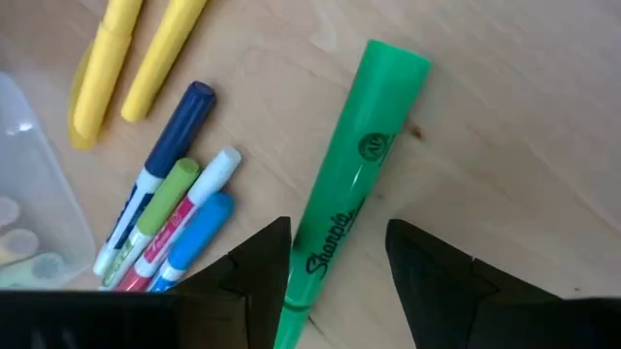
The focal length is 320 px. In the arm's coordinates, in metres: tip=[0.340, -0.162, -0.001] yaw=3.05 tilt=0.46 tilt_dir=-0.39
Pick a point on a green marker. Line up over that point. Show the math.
Green marker: at (354, 184)
Where the gripper would land: (342, 232)
Offset right in the picture: about 0.007 m
Offset up in the picture: about 0.021 m
Picture right, in the arm's axes = (cos(yaw), sin(yaw)) = (cos(3.05), sin(3.05)) = (-0.996, 0.091)
Picture up, in the arm's axes = (-sin(yaw), cos(yaw)) = (-0.091, -0.996)
Move = offset right * picture right + offset up * picture up = 0.007 * (-0.996, 0.091) + 0.021 * (-0.091, -0.996) = (-0.009, -0.020) m
New position = tip + move = (0.340, -0.162) + (-0.009, -0.020) = (0.331, -0.182) m
Distance to move = sqrt((-0.009)^2 + (-0.020)^2) = 0.022 m
Lined up before moving (within 0.02 m)? 0.022 >= 0.02, so no
